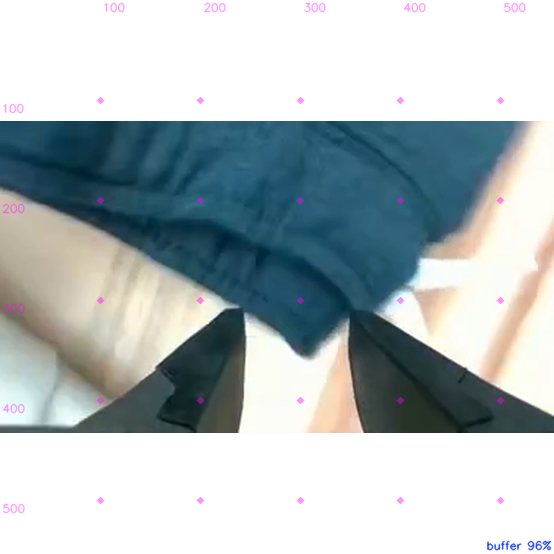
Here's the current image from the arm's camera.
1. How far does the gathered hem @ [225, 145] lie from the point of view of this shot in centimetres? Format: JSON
{"answer_cm": 15}
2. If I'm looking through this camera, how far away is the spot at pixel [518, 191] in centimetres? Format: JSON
{"answer_cm": 20}
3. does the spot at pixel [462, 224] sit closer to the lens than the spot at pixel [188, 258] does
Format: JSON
{"answer": false}
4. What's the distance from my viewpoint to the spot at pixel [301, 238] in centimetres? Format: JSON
{"answer_cm": 16}
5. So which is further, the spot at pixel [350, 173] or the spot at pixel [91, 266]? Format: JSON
{"answer": "spot at pixel [350, 173]"}
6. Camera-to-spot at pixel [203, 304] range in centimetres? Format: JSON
{"answer_cm": 16}
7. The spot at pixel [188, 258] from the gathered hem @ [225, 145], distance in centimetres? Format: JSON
{"answer_cm": 4}
